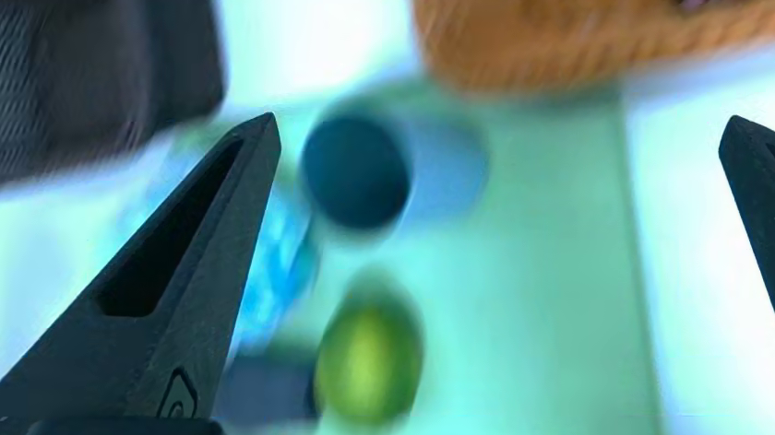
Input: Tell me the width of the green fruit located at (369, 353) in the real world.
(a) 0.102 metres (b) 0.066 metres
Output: b
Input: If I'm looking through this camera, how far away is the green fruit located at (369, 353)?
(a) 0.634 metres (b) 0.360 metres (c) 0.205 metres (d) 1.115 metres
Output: b
